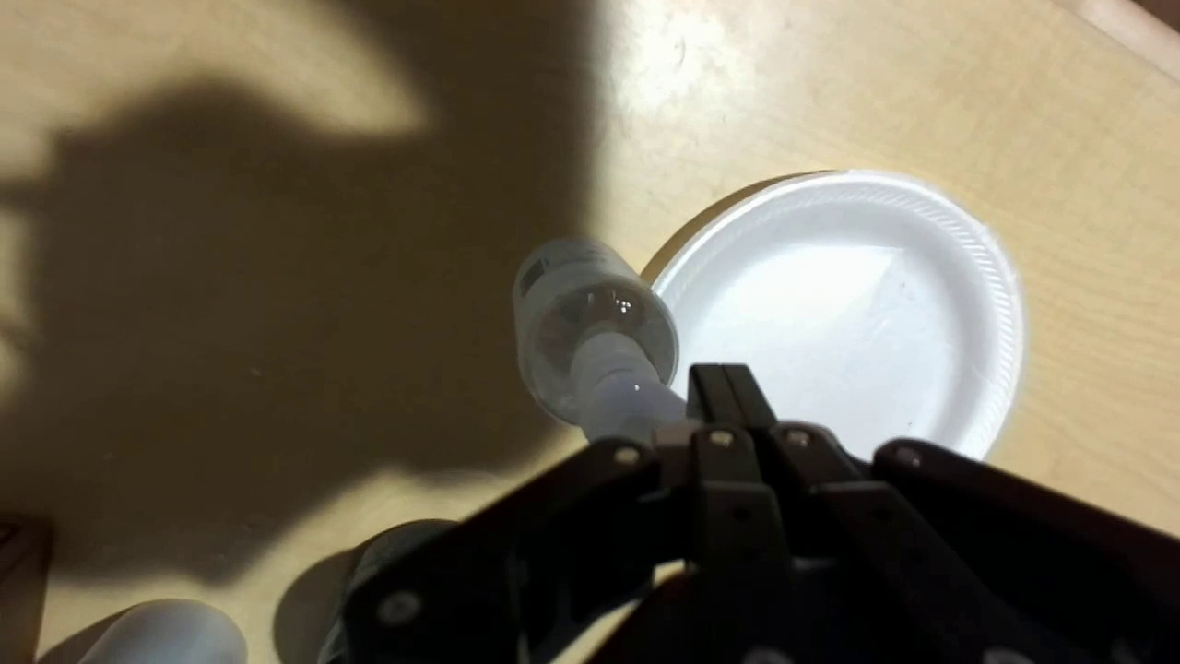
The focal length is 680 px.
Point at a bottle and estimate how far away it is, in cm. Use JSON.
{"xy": [594, 337], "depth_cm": 22.7}
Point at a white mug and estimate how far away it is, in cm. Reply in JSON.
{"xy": [171, 633], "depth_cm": 32.4}
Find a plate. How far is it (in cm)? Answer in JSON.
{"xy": [843, 317], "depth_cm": 35.3}
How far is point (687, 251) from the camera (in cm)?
31.8
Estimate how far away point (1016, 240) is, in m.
0.359
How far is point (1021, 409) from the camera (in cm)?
39.3
